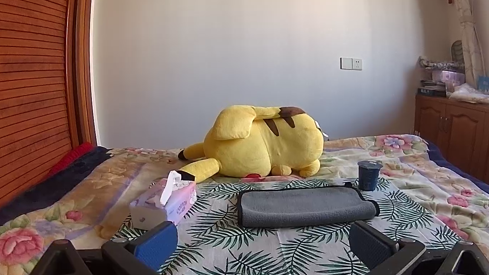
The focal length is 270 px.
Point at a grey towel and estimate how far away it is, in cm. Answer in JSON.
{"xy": [304, 205], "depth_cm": 56.2}
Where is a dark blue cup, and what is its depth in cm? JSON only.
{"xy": [368, 175], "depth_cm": 64.9}
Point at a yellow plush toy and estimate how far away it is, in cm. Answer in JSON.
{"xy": [263, 145], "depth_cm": 81.5}
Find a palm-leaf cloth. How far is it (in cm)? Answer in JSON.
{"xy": [248, 257], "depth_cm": 40.8}
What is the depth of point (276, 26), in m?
1.643
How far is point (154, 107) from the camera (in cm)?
174.4
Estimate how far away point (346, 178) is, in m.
0.808
